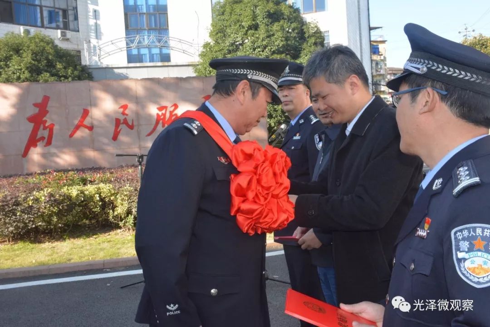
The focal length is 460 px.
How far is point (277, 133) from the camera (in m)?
4.41
